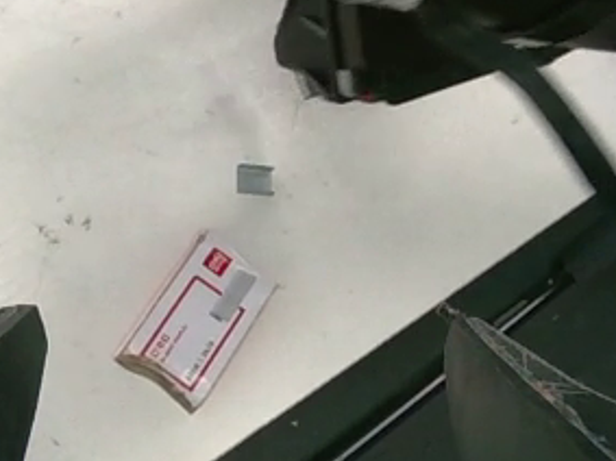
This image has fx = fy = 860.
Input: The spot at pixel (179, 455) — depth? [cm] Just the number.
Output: 35.2
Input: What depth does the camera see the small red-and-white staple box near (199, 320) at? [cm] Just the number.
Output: 35.8
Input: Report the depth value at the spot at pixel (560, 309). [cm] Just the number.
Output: 44.7
